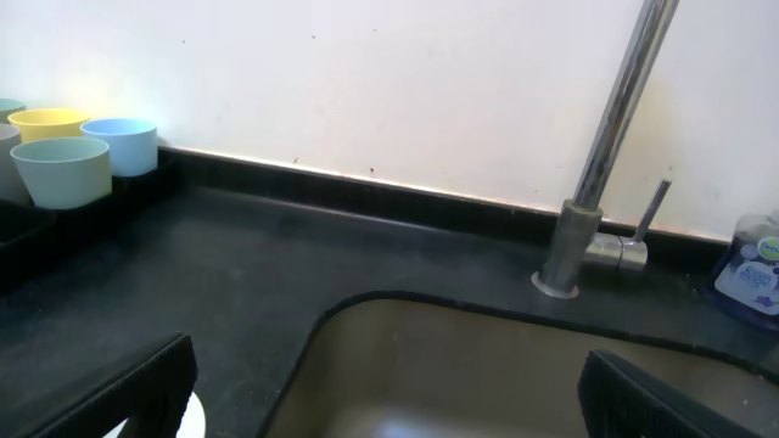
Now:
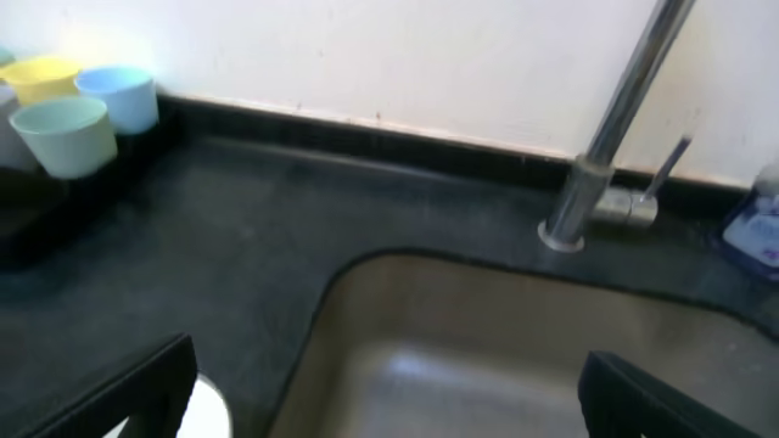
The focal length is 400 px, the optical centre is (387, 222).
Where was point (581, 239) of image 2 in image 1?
[575, 286]
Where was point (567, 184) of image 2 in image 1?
[558, 230]
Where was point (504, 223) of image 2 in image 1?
[497, 271]
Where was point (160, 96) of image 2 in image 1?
[161, 147]
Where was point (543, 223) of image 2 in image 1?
[536, 272]
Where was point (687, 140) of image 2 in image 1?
[667, 182]
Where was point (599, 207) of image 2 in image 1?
[590, 250]
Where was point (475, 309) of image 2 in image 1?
[471, 359]
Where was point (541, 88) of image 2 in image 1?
[525, 145]
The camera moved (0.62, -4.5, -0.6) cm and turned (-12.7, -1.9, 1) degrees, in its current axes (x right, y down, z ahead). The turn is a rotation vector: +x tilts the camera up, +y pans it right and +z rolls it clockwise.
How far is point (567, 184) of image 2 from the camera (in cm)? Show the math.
Same point in image 1: (558, 230)
Lens distortion: small
Corrected for the turn = (558, 230) rotated by (12.7, 1.9, -1) degrees = (577, 136)
Shift in y = 136 − 184 = -48 px
Pixels from centre = 136 − 222 = -86 px
Depth = (focal length × move down − pixels from centre × move ahead) ÷ shift = (400 × (-4.5) − (-86) × (-0.6)) ÷ (-48) = (-1800 − 51.6) ÷ (-48) = -1851.6 ÷ (-48) = 38.6 cm
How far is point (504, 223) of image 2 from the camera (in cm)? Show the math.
Same point in image 1: (497, 271)
Lens distortion: small
Corrected for the turn = (497, 271) rotated by (12.7, 1.9, -1) degrees = (511, 180)
Shift in y = 180 − 223 = -43 px
Pixels from centre = 180 − 222 = -42 px
Depth = (focal length × move down − pixels from centre × move ahead) ÷ shift = (400 × (-4.5) − (-42) × (-0.6)) ÷ (-43) = (-1800 − 25.2) ÷ (-43) = -1825.2 ÷ (-43) = 42.4 cm
